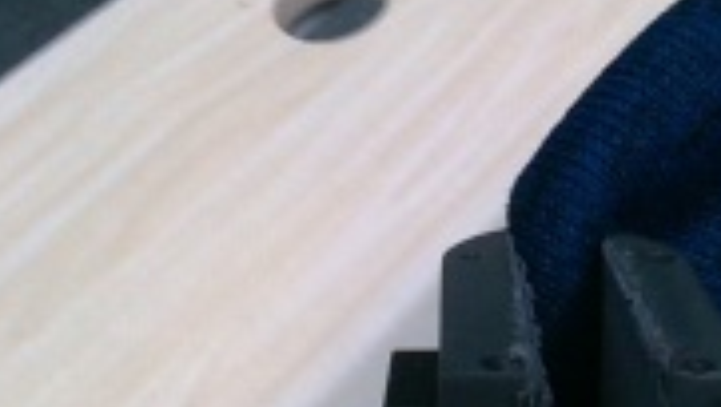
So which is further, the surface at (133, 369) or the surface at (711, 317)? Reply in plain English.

I'd go with the surface at (133, 369).

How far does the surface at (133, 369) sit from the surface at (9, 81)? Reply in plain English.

About 16.3 cm, straight-line.

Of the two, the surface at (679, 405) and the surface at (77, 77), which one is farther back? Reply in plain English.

That would be the surface at (77, 77).

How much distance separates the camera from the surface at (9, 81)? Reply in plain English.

The camera is 39.4 cm from the surface at (9, 81).

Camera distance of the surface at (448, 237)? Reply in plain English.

That's 29.6 cm.

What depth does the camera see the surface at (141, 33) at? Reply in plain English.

Around 39.6 cm.

